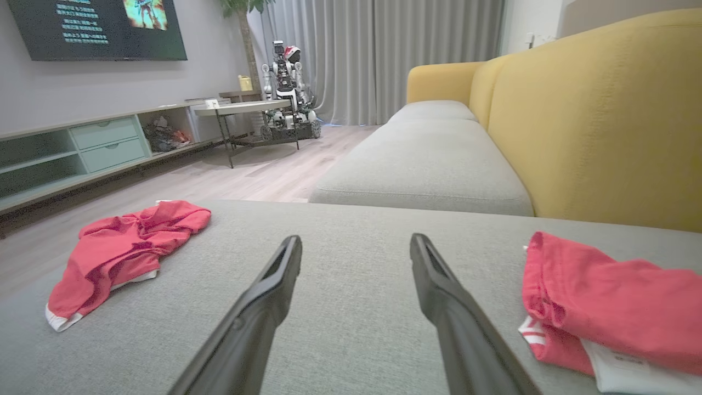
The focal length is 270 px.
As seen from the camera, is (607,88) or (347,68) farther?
(347,68)

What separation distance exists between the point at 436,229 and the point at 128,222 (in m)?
0.462

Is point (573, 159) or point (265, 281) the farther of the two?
point (573, 159)

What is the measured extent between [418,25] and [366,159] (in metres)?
3.205

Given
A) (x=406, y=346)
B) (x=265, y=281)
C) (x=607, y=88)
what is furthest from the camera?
(x=607, y=88)

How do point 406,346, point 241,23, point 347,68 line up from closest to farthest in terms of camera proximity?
point 406,346
point 241,23
point 347,68

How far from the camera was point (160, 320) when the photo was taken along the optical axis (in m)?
0.279

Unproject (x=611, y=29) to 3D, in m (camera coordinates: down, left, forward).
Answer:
(-0.347, -0.472, 0.461)

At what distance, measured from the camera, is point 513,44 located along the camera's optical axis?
7.516ft

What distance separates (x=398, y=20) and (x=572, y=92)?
134.28 inches

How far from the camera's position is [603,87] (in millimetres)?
436

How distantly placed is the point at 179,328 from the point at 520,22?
2931 mm

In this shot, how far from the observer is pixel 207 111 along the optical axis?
2.064 m

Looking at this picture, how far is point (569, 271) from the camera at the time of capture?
9.38 inches

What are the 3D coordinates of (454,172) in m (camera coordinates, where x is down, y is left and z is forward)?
(-0.120, -0.261, 0.683)

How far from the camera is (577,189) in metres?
0.506

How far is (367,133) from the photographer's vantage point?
3239 mm

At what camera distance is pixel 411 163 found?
0.749 metres

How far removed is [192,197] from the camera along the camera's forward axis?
1.671 metres

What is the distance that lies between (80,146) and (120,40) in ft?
3.203

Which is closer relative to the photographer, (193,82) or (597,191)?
(597,191)

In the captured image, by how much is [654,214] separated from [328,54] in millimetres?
3897

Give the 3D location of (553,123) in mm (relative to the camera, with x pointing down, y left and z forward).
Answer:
(-209, -437, 574)
